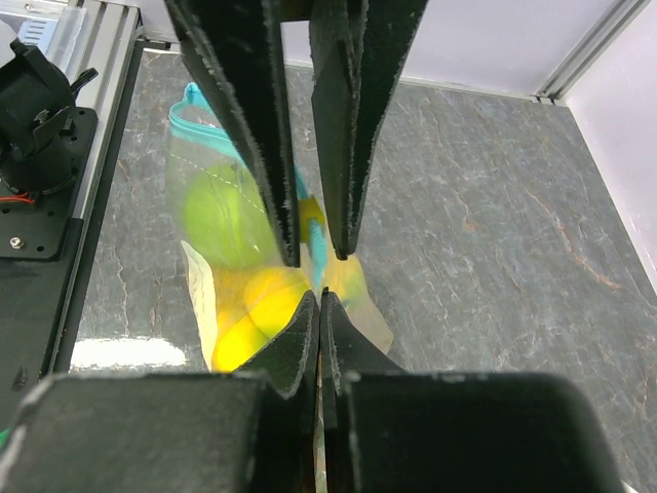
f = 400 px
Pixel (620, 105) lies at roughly 630 mm from the camera.
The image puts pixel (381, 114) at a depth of 98 mm.
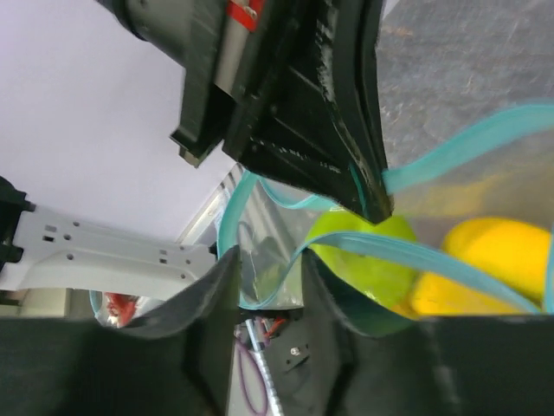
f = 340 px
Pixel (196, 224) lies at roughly 765 mm from the camera.
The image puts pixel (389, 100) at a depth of 469 mm.
